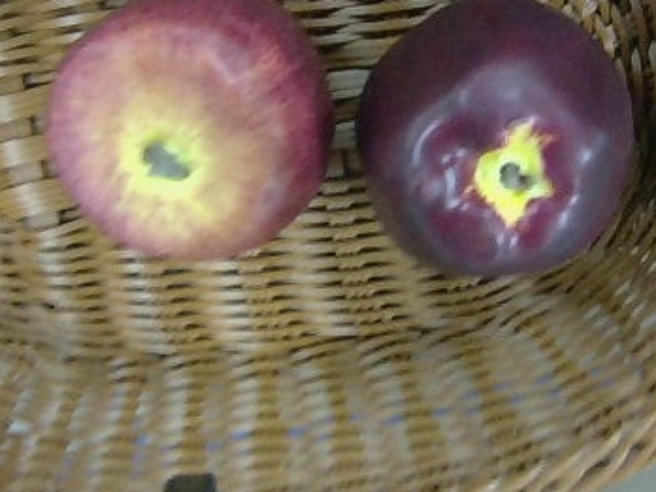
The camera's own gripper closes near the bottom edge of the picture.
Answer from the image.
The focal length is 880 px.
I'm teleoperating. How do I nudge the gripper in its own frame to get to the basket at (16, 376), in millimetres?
147 millimetres left, 26 millimetres down, 133 millimetres forward
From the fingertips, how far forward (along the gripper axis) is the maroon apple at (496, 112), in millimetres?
~54 millimetres
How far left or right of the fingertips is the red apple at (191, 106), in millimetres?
67 millimetres left
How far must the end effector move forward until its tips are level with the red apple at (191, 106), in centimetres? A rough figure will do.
~6 centimetres
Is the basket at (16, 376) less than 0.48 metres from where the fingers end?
yes
